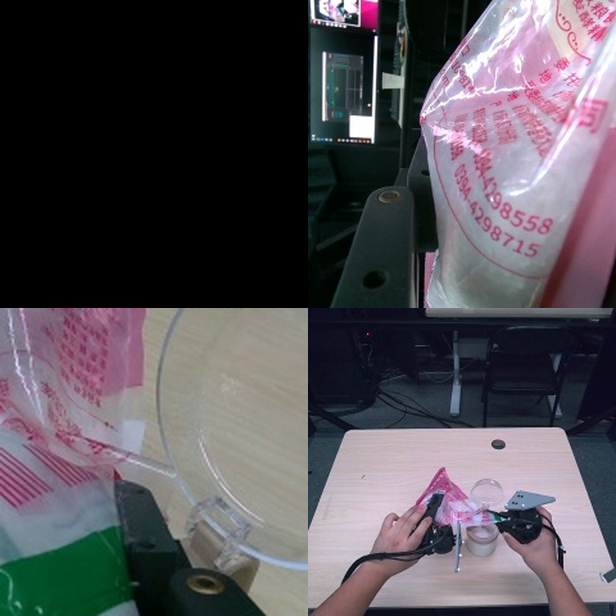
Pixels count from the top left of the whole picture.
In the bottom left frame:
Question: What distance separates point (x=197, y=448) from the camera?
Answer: 15 centimetres

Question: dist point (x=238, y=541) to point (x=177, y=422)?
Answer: 4 centimetres

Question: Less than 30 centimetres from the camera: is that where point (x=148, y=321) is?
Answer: no

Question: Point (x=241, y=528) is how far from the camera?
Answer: 14 centimetres

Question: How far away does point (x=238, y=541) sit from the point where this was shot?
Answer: 14 centimetres

